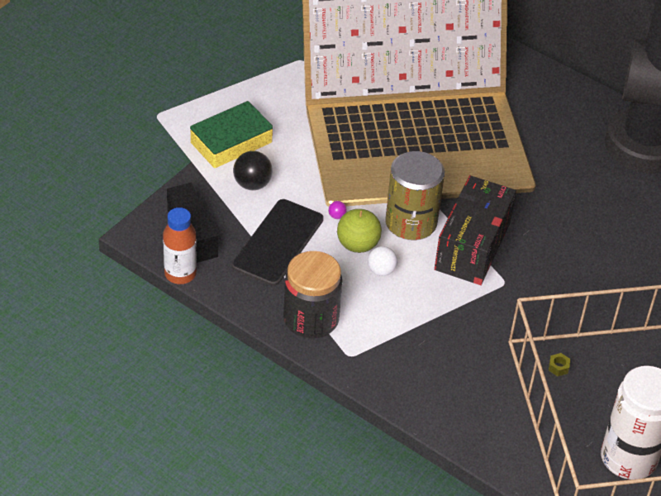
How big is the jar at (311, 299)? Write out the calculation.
Actual size ≈ 11.6 cm
Edges: (310, 337), (314, 251)
Size in pixels = √((314 - 310)² + (337 - 251)²) = 86 px
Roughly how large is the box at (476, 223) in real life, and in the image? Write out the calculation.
Actual size ≈ 14.5 cm
Edges: (453, 276), (495, 183)
Size in pixels = √((495 - 453)² + (276 - 183)²) = 102 px
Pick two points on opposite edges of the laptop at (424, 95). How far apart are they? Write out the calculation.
Actual size ≈ 30.8 cm
Edges: (306, 104), (505, 89)
Size in pixels = √((505 - 306)² + (104 - 89)²) = 200 px
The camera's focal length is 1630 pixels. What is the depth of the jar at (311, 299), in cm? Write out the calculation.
Depth = focal length × actual size / size in pixels = 1630 × 11.6 / 86 = 219.9 cm
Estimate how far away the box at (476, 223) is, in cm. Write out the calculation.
Depth = focal length × actual size / size in pixels = 1630 × 14.5 / 102 = 231.7 cm
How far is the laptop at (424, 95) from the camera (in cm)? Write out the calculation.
Depth = focal length × actual size / size in pixels = 1630 × 30.8 / 200 = 251.0 cm
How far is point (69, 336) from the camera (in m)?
3.02
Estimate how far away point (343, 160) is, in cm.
237.2
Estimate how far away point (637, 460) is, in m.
2.00
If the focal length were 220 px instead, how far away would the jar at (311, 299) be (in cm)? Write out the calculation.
Depth = focal length × actual size / size in pixels = 220 × 11.6 / 86 = 29.7 cm
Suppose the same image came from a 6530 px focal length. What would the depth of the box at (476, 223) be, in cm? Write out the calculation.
Depth = focal length × actual size / size in pixels = 6530 × 14.5 / 102 = 928.3 cm
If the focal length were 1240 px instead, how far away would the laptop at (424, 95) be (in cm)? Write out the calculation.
Depth = focal length × actual size / size in pixels = 1240 × 30.8 / 200 = 191.0 cm
